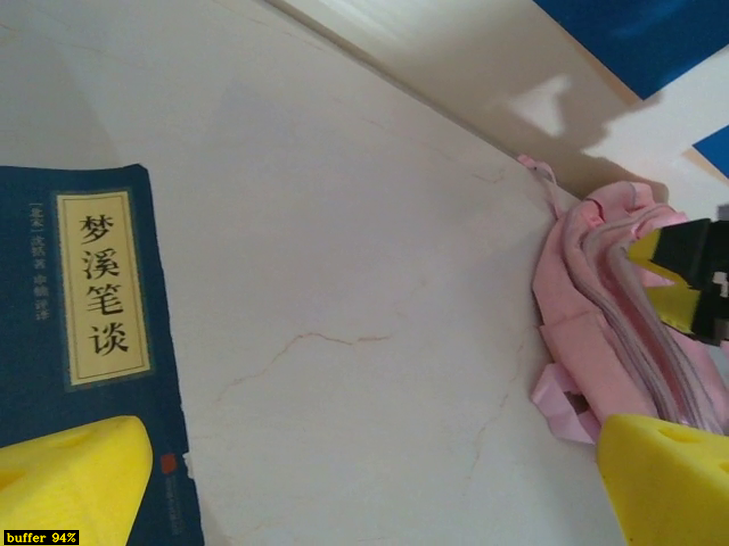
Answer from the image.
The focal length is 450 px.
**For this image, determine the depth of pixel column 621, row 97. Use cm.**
I'd say 52.9 centimeters.

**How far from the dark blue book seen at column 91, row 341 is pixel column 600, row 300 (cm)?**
Roughly 39.9 centimeters.

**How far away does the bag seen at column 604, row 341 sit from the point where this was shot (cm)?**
38.0 centimeters from the camera.

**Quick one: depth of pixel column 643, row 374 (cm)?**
Its depth is about 39.6 centimeters.

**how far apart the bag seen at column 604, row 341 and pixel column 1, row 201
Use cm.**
Best guess: 42.0 centimeters.

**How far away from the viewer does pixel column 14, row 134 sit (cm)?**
That's 22.7 centimeters.

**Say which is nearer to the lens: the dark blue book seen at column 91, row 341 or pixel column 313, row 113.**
I'd say the dark blue book seen at column 91, row 341.

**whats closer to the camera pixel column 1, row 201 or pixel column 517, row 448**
Should be pixel column 1, row 201.

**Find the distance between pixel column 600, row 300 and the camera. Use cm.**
Around 40.9 centimeters.

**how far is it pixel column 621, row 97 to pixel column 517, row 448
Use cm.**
Around 43.4 centimeters.

